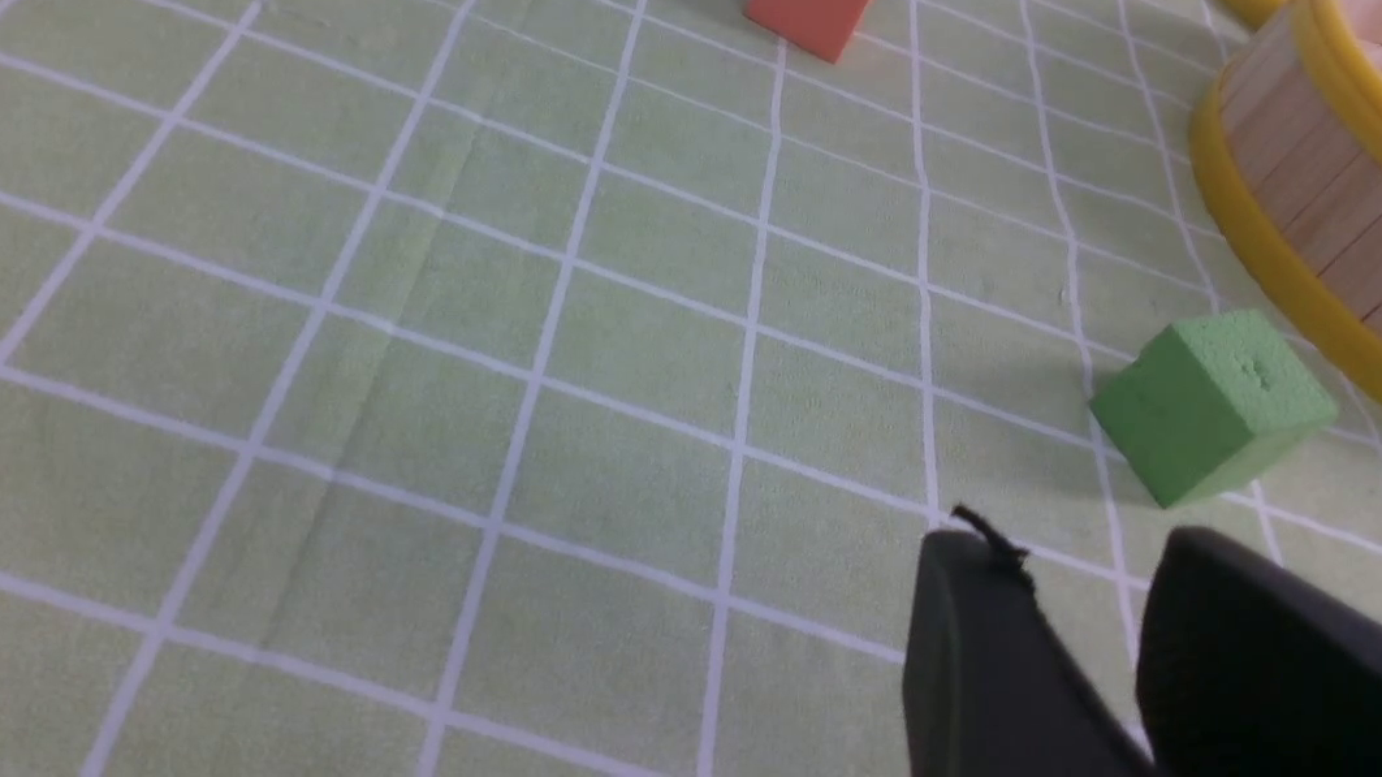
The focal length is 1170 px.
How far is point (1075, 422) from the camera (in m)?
0.305
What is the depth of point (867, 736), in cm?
22.3
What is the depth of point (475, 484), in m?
0.230
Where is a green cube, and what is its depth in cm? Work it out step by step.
Pixel: (1212, 406)
Edge pixels: (1129, 465), (1288, 345)
Size in the image = sqrt((1288 - 1129)^2 + (465 - 345)^2) = 199 px
True size: about 4.8 cm
Distance from the camera = focal length * true size / size in the image = 1170 * 4.8 / 199 = 28.2 cm
